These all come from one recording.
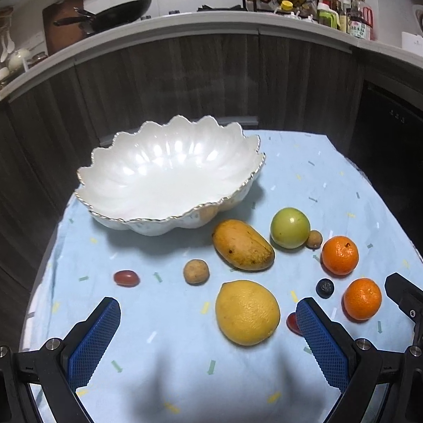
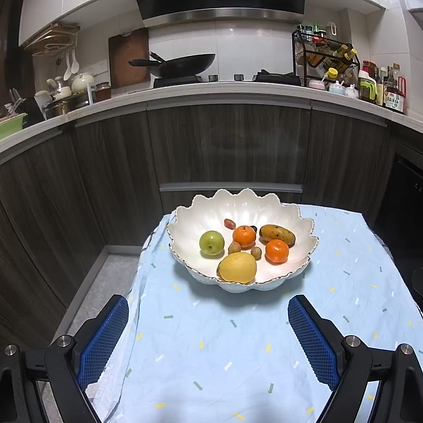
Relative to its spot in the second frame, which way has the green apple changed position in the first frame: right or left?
right

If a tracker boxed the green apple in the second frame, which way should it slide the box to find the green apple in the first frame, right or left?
right

